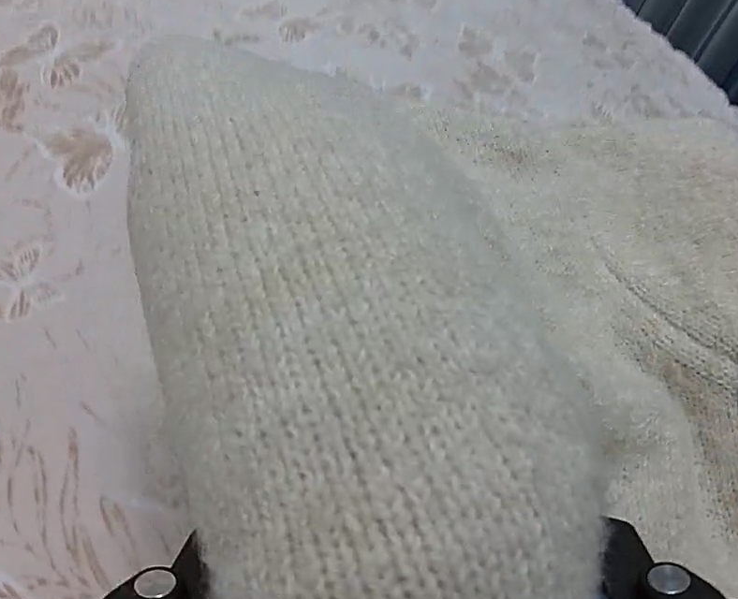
**Question:** What depth does the camera see the spot at (31,229) at? A rough figure will do.
**Answer:** 41 cm or so.

**Question:** For this image, determine the depth of the spot at (50,182). A rough figure will do.
**Answer:** Roughly 44 cm.

**Question:** Distance of the spot at (314,558) from the lens? A rough figure will do.
**Answer:** About 7 cm.

**Question:** Tell me the distance between the spot at (31,229) and the spot at (358,429). A rough figure will do.
**Answer:** Roughly 44 cm in a straight line.

